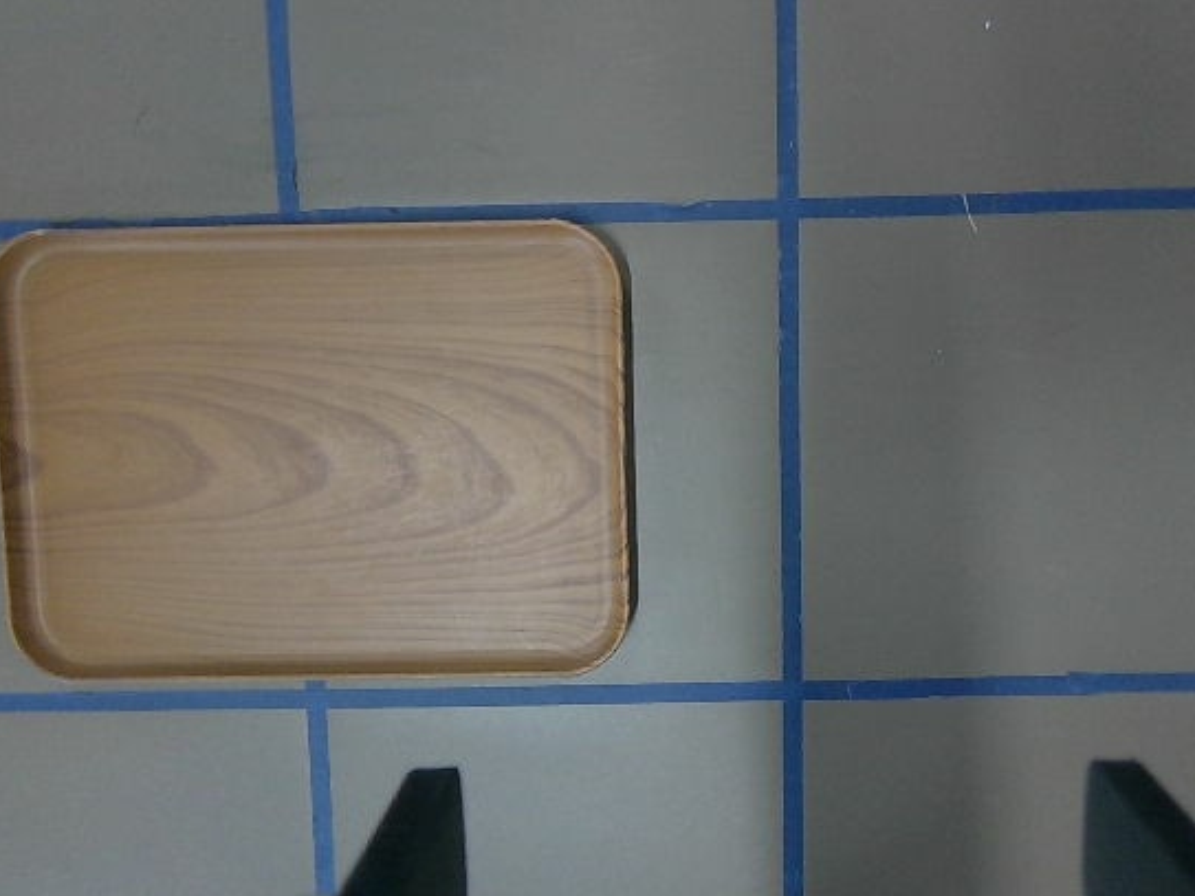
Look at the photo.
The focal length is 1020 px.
[INFO] the tray at x=309, y=452 - width: 12 inches
[INFO] the tray at x=309, y=452 z-depth: 20 inches
